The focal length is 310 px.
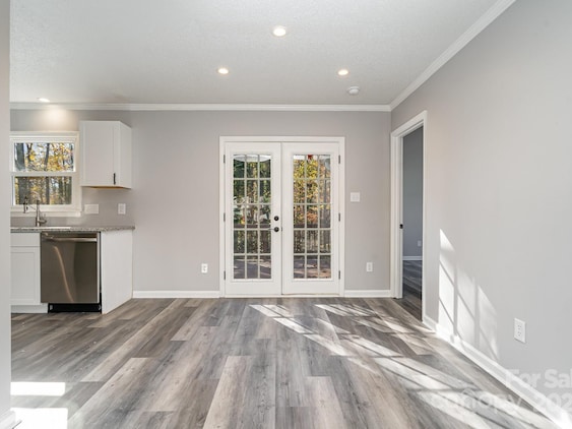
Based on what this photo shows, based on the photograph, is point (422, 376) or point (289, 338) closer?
point (422, 376)

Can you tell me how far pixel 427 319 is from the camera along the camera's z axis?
119 inches

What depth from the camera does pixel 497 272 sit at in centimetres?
207

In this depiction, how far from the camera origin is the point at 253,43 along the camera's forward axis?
98.5 inches

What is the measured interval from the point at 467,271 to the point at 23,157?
518 centimetres

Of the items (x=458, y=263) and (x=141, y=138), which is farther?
(x=141, y=138)

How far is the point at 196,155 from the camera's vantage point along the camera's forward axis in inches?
157

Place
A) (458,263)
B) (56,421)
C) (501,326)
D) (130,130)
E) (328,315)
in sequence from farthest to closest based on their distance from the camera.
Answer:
(130,130)
(328,315)
(458,263)
(501,326)
(56,421)

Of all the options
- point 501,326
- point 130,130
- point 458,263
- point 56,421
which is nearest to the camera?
point 56,421

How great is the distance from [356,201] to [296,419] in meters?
2.83

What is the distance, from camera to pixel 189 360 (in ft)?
7.45

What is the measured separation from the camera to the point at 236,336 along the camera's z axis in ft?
8.88

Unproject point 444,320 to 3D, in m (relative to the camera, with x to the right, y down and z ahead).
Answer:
(1.38, 0.92, 2.71)

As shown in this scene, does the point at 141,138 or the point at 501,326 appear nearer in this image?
the point at 501,326

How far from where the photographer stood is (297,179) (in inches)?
159

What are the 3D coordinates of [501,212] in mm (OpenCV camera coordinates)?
(1405, -9, 2038)

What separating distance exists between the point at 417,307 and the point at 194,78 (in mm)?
3473

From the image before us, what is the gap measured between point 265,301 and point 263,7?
300 cm

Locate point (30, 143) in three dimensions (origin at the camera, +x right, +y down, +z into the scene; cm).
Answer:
(-329, -91, 401)

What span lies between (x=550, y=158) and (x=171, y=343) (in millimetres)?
2878

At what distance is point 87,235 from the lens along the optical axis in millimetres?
3293

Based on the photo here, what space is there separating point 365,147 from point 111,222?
133 inches

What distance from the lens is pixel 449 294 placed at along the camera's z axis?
8.65 ft
